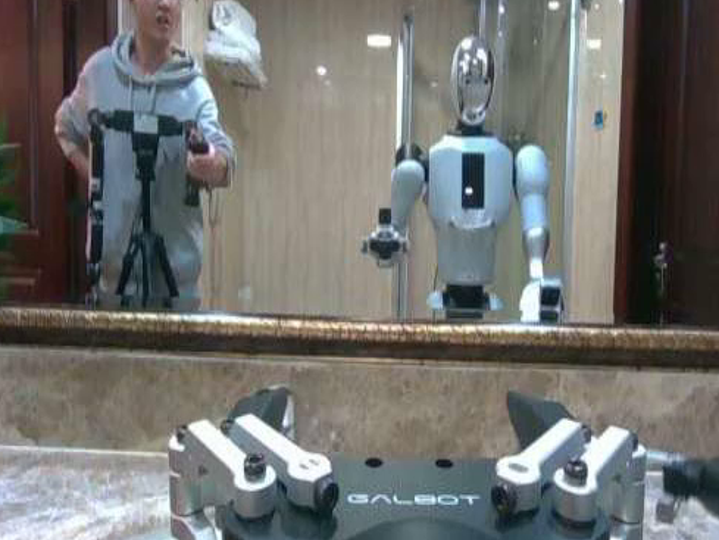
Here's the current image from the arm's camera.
(1) What distance separates pixel 256,149 from the camera?
A: 1.6 meters
B: 0.4 meters
C: 0.8 meters
D: 3.1 meters
Solution: D
(2) Looking at this photo, is pixel 41,84 farther from the camera than pixel 215,5?
A: No
B: Yes
Solution: A
(3) Tell me how far into the scene pixel 697,102 sits, measured from the camera.
A: 0.7 meters
B: 1.6 meters
C: 0.2 meters
D: 0.3 meters
Solution: B
